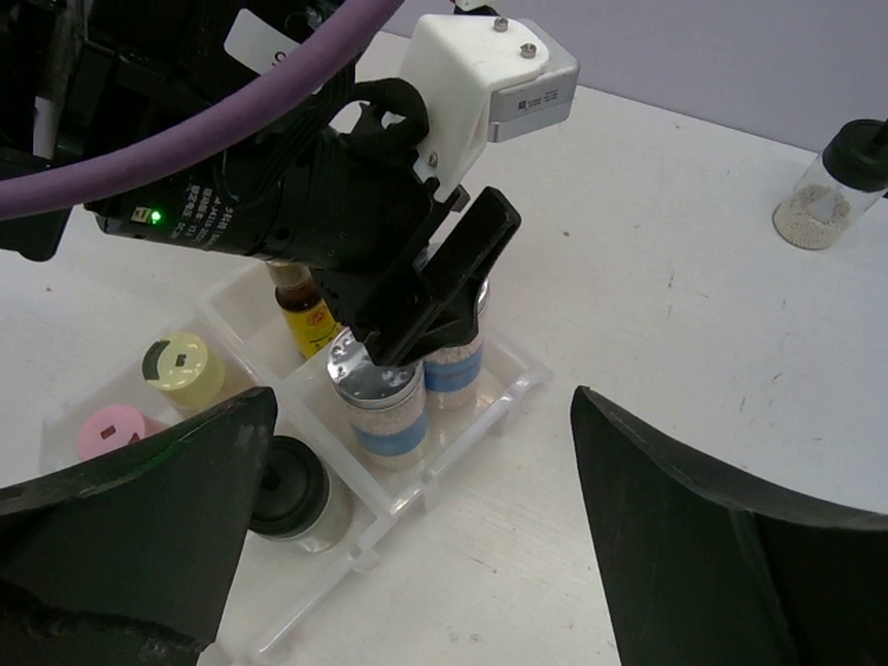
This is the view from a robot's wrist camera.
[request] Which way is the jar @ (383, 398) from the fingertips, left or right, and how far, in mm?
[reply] From here, 30 millimetres to the left.
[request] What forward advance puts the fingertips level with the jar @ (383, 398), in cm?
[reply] 9.3 centimetres forward.
